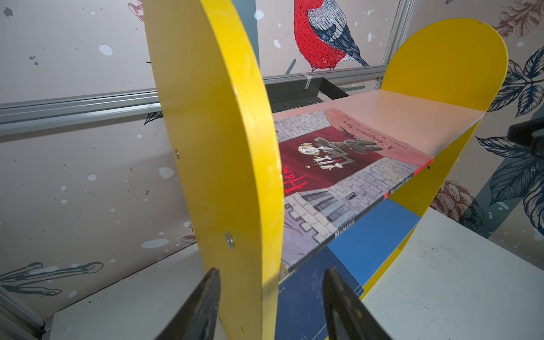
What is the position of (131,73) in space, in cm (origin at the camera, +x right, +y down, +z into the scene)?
(-25.9, -16.0, 35.5)

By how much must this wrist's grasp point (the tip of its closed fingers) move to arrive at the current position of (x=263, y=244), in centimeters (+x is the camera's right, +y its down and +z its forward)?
(-0.3, -1.9, -1.0)

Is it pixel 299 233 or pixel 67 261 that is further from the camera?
pixel 67 261

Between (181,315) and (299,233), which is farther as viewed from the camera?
(299,233)

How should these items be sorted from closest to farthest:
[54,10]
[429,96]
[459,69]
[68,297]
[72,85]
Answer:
[54,10] → [72,85] → [459,69] → [429,96] → [68,297]

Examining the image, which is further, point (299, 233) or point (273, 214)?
point (299, 233)

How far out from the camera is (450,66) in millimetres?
371

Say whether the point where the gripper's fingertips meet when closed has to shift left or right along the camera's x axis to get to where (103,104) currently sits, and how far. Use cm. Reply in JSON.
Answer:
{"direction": "left", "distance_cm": 27.5}

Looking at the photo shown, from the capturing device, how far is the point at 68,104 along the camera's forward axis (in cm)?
29.8

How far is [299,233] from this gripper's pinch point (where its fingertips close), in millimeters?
30

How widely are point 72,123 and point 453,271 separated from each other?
92.1 centimetres

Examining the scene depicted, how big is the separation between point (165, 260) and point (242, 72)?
0.62 m

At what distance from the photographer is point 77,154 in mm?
357

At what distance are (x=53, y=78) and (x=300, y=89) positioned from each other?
490 mm

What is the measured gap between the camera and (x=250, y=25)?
0.44 m

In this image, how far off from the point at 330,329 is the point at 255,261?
4.2 cm

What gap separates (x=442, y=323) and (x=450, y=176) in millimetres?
483

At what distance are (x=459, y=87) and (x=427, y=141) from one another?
0.24 metres

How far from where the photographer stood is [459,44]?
35.3 cm

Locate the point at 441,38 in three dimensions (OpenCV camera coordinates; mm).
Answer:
(331, -231, 369)

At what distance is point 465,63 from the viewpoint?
35.3cm

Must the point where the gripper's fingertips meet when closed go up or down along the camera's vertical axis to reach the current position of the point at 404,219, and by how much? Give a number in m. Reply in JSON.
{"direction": "down", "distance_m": 0.079}

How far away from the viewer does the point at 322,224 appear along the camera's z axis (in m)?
0.12

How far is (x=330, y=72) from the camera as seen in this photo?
0.59 m

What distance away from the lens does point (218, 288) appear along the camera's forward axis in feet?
0.30

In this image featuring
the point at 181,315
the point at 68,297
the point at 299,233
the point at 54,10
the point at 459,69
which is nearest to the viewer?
the point at 181,315

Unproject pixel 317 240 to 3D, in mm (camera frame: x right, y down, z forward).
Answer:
(27, 41, 112)
